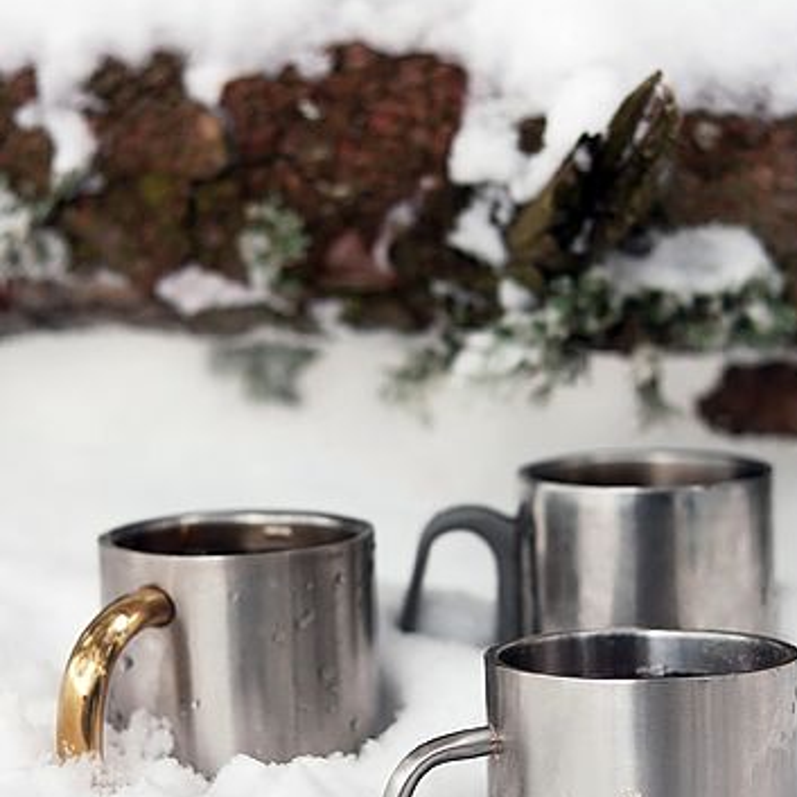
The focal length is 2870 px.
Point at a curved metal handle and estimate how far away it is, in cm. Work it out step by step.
Location: (100, 669)
Opposite edges: (57, 757), (143, 588)
Size in the image = √((143 - 57)² + (757 - 588)²) = 190 px
True size ≈ 4.9 cm
Distance from the camera = focal length · true size / size in the image = 2870 · 4.9 / 190 = 74.0 cm
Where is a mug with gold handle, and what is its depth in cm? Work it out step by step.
Location: (231, 637)
Opposite edges: (66, 667), (375, 612)
Size in the image = √((375 - 66)² + (667 - 612)²) = 314 px
True size ≈ 8.5 cm
Distance from the camera = focal length · true size / size in the image = 2870 · 8.5 / 314 = 77.7 cm
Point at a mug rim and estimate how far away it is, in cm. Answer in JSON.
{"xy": [646, 633], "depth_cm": 74.1}
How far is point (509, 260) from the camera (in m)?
0.914
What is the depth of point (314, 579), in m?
0.781
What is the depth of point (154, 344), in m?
0.961
